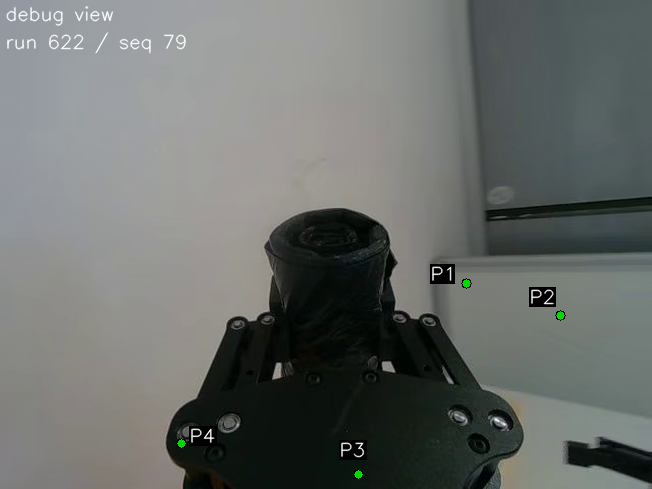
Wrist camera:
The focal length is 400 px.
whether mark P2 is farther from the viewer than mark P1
Nope

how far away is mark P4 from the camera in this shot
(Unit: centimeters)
10.3

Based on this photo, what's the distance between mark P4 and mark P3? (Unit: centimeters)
4.6

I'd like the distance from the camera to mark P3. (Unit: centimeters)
9.4

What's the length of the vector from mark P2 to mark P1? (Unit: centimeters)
15.9

